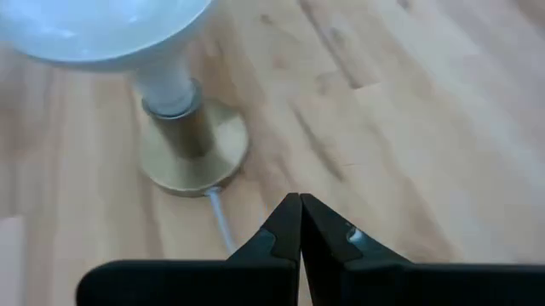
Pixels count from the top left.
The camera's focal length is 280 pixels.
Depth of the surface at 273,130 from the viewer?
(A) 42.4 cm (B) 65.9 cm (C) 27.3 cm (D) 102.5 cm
(C)

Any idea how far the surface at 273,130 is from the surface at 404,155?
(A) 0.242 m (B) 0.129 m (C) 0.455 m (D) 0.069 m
(B)

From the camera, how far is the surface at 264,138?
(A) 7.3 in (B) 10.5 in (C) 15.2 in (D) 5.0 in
(B)

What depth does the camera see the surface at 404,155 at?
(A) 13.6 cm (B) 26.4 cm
(B)

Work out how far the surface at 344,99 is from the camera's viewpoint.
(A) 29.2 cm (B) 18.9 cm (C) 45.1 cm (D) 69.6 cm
(A)

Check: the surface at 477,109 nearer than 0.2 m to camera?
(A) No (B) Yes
(A)

